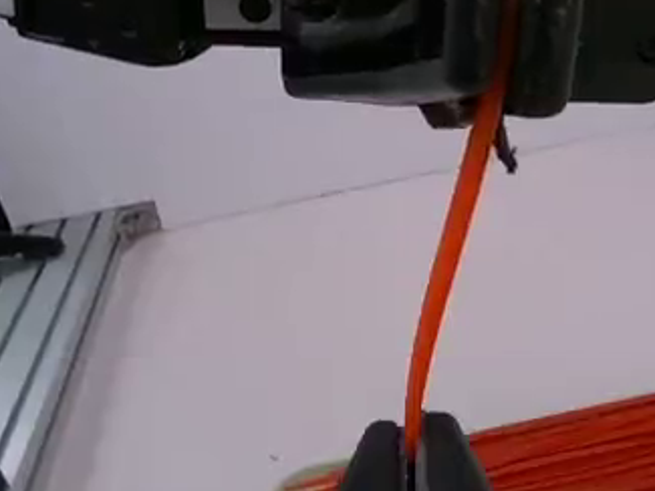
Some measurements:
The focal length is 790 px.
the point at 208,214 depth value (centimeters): 90
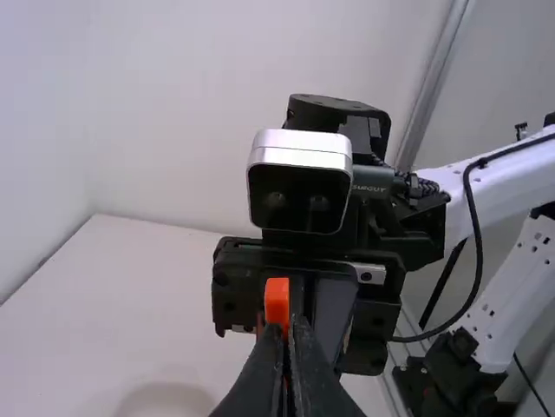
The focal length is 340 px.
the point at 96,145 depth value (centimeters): 84
